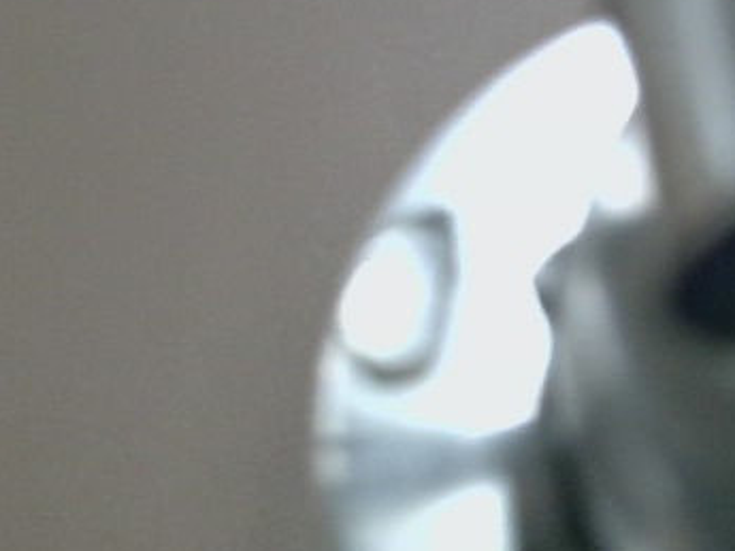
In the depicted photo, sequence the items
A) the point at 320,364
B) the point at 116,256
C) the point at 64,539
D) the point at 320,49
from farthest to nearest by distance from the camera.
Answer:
the point at 320,49, the point at 116,256, the point at 320,364, the point at 64,539

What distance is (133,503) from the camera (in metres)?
0.212

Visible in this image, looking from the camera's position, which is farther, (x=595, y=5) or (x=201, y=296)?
(x=595, y=5)

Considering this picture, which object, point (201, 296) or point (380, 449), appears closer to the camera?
point (380, 449)

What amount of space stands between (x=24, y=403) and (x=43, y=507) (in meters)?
0.027

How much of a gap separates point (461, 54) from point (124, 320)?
128mm

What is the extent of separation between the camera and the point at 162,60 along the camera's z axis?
0.300m

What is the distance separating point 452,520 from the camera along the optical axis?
0.202 meters

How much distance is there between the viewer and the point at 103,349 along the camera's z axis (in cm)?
23.7

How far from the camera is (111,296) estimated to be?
0.809 feet

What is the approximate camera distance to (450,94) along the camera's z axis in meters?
0.286

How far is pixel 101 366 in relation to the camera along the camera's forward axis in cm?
23.4

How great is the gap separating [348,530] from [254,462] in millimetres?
27

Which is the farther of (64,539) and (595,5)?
(595,5)

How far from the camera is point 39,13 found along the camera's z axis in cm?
31.6

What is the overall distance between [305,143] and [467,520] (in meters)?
0.120

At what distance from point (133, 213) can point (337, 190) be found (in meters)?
0.053

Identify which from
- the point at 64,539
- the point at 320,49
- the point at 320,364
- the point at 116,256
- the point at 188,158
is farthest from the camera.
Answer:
the point at 320,49

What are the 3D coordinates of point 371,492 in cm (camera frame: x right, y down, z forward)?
(0.1, 4.6, 20.8)

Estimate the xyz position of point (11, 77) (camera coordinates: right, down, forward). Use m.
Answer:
(-0.101, -0.057, 0.298)

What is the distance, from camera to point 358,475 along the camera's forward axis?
0.211m

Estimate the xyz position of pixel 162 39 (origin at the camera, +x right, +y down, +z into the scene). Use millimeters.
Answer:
(-61, -71, 306)

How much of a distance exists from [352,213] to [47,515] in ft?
0.336
